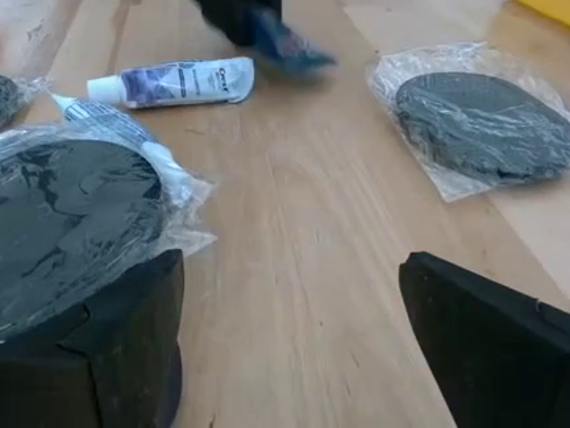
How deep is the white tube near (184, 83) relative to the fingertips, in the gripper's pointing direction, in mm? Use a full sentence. The gripper's remaining advance to be level with the white tube near (184, 83) is 163 mm.
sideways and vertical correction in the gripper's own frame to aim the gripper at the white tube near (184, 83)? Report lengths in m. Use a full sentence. The gripper should go 0.049 m to the left and 0.028 m up.
